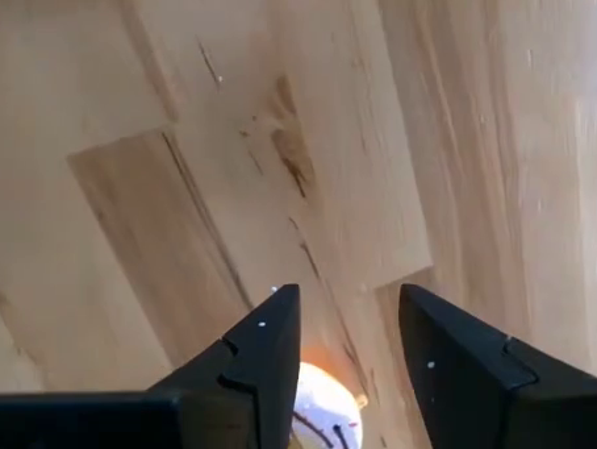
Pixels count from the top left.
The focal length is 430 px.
What's the left-right and up-down distance between where the gripper is pointing and the pink sprinkled donut at (x=316, y=411)? Give it in m. 0.011 m to the left, 0.084 m down
Still short of the pink sprinkled donut at (x=316, y=411) after the jaws advance 0.07 m straight ahead? no
